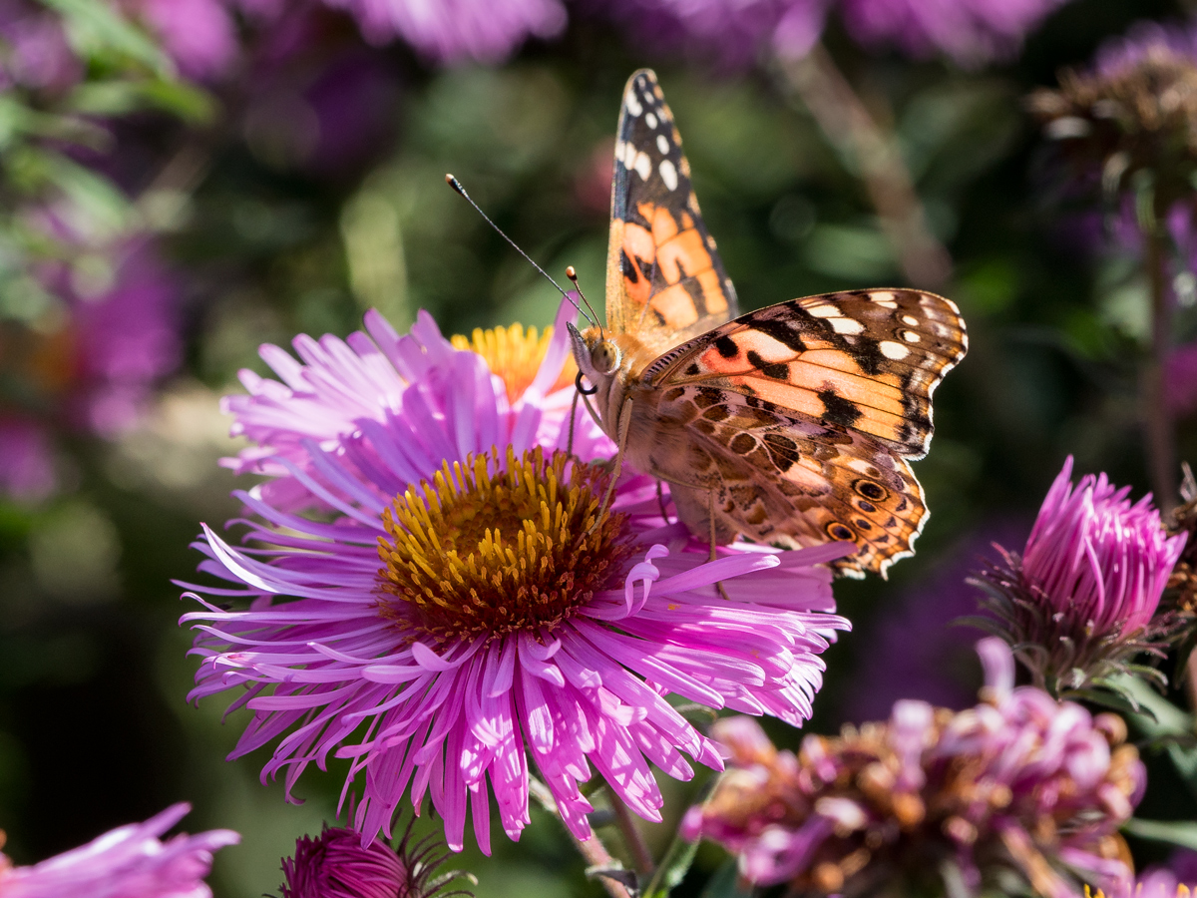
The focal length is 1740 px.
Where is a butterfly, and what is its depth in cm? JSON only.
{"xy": [755, 375], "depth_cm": 10.2}
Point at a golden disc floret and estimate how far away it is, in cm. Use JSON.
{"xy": [498, 545], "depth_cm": 10.0}
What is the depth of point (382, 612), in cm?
10.3
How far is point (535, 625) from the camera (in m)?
0.100
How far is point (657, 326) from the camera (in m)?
0.117
